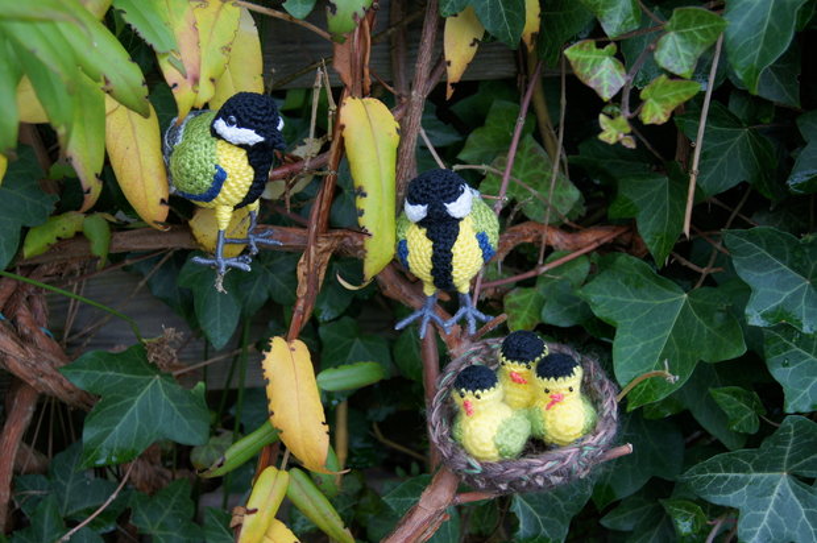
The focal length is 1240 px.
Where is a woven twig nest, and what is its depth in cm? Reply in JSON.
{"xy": [535, 452], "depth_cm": 62.7}
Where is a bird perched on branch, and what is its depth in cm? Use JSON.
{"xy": [225, 166], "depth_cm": 57.5}
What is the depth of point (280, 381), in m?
0.619
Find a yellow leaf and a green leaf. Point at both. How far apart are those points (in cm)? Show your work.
Yellow leaf: pixel (372, 175), depth ≈ 59.5 cm
Green leaf: pixel (659, 326), depth ≈ 68.1 cm
Gap across the image ≈ 17.3 cm
Depth gap = 68.1 - 59.5 = 8.6 cm
Straight-line distance = √(gap across the image² + depth gap²) = √(17.3² + 8.6²) = 19.3 cm
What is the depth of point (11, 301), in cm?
73.9
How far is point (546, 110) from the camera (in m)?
0.763
